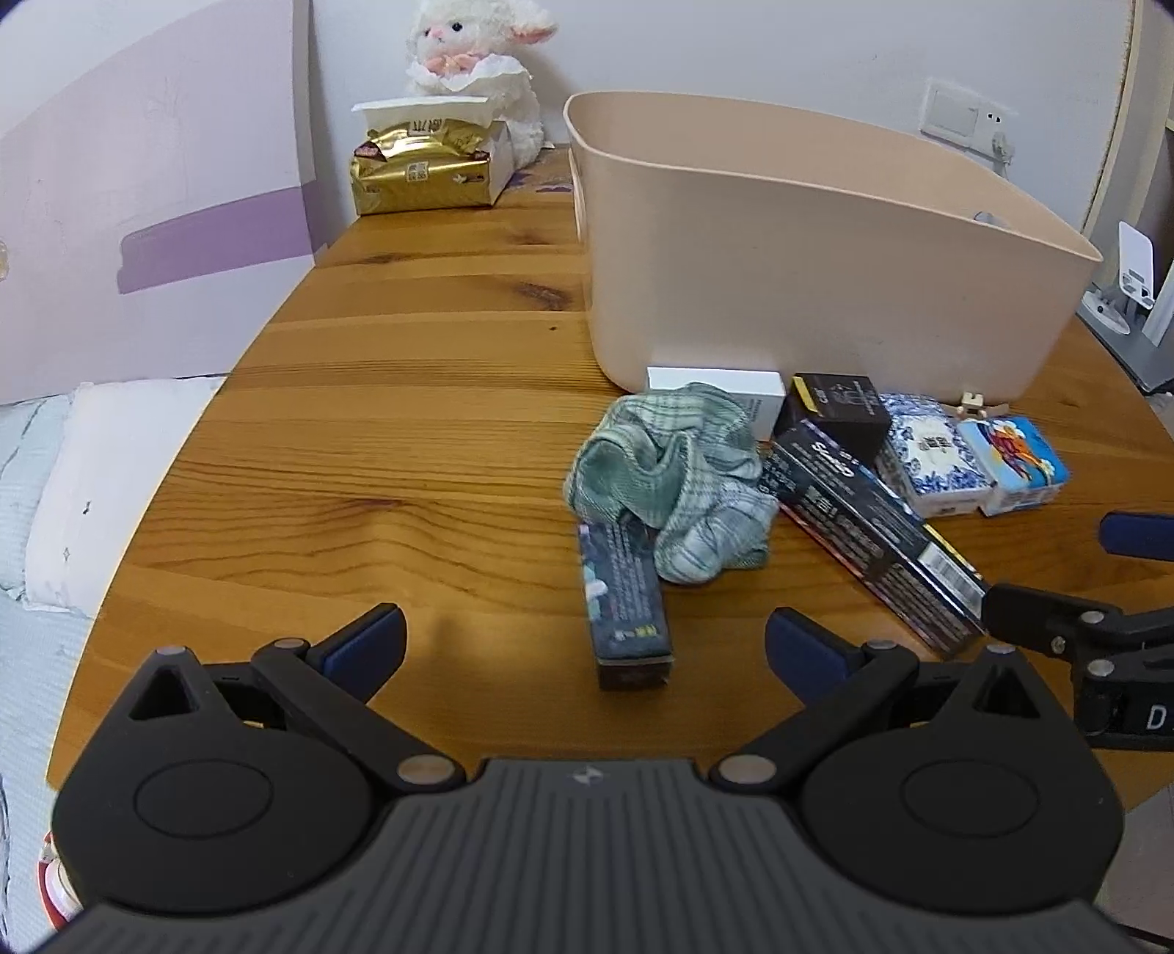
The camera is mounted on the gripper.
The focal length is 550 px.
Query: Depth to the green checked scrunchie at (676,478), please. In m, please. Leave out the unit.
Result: 0.184
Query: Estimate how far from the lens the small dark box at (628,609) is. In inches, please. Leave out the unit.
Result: 6.7
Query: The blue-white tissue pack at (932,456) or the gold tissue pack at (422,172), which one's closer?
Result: blue-white tissue pack
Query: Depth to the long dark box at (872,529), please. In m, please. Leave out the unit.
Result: 0.184
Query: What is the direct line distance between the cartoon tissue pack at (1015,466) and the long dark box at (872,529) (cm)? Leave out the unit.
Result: 11.0
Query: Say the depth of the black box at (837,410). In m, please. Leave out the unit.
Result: 0.217
